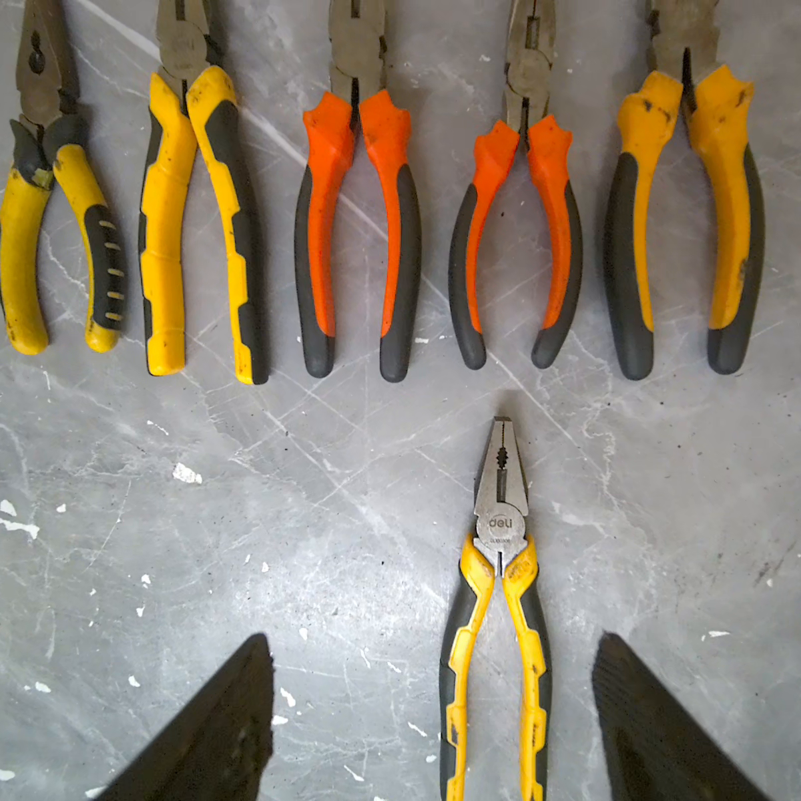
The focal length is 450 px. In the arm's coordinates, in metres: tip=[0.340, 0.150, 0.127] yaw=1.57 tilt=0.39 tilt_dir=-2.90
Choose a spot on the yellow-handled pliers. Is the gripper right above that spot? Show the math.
Yellow-handled pliers: pixel (500, 549)
Where the gripper would land: (450, 493)
Error right in the picture ≈ 0.023 m
Error up in the picture ≈ -0.018 m
Picture right, in the arm's axes = (cos(yaw), sin(yaw)) = (cos(1.57), sin(1.57)) = (0.001, 1.000)
Picture up, in the arm's axes = (-sin(yaw), cos(yaw)) = (-1.000, 0.001)
Move = error right * picture right + error up * picture up = 0.023 * (0.001, 1.000) + (-0.018) * (-1.000, 0.001) = (0.018, 0.023) m
Goal = tip + move = (0.340, 0.150) + (0.018, 0.023) = (0.358, 0.173) m
Distance to move = sqrt(0.018^2 + 0.023^2) = 0.029 m
Lined up (within 0.02 m)? 0.029 >= 0.02, so no
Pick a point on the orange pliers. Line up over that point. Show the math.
Orange pliers: pixel (527, 123)
Where the gripper would land: (450, 493)
Error right in the picture ≈ 0.030 m
Error up in the picture ≈ 0.147 m
Picture right, in the arm's axes = (cos(yaw), sin(yaw)) = (cos(1.57), sin(1.57)) = (0.001, 1.000)
Picture up, in the arm's axes = (-sin(yaw), cos(yaw)) = (-1.000, 0.001)
Move = error right * picture right + error up * picture up = 0.030 * (0.001, 1.000) + 0.147 * (-1.000, 0.001) = (-0.147, 0.030) m
Goal = tip + move = (0.340, 0.150) + (-0.147, 0.030) = (0.193, 0.180) m
Distance to move = sqrt((-0.147)^2 + 0.030^2) = 0.150 m
Lined up to begin with (within 0.02 m)? 0.150 >= 0.02, so no
